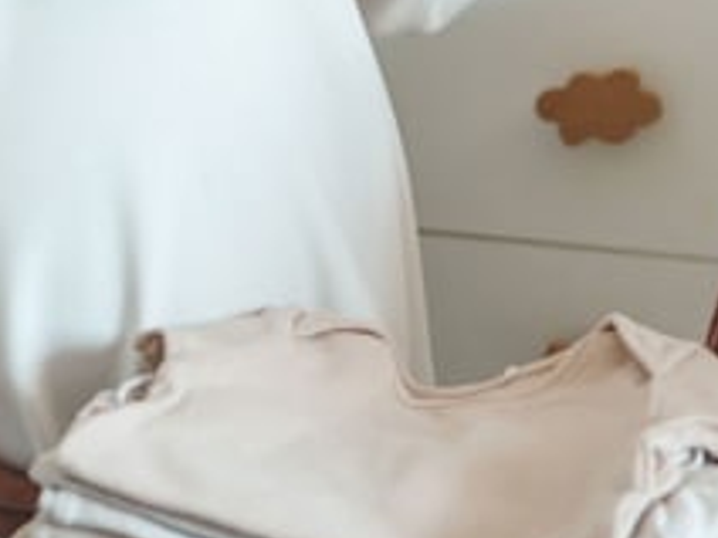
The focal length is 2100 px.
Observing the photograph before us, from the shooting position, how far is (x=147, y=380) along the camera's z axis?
0.85 metres

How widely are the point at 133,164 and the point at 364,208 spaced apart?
0.41 feet

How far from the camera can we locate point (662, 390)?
801mm

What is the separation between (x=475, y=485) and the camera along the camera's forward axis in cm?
76

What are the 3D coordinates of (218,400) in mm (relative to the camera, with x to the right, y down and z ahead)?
(-54, 51, 815)

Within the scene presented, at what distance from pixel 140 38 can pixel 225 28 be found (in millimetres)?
40

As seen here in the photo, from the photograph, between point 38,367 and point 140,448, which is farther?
point 38,367

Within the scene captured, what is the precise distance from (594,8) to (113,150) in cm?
45

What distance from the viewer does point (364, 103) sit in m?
1.02

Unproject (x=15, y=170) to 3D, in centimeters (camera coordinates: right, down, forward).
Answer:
(-15, -4, 93)

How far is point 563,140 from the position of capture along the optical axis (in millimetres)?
1304

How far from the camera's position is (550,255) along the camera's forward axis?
133 centimetres

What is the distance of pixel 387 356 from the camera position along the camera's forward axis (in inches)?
34.6

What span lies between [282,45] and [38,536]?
300mm

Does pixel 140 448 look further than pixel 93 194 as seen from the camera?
No

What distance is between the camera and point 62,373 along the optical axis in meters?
0.94

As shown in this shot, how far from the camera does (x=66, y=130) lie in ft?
3.07

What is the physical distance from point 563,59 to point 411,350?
0.32 m

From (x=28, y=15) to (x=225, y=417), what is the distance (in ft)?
0.79

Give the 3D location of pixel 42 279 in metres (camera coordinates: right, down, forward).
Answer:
(-0.14, 0.00, 0.94)

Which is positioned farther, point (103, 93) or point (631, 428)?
point (103, 93)
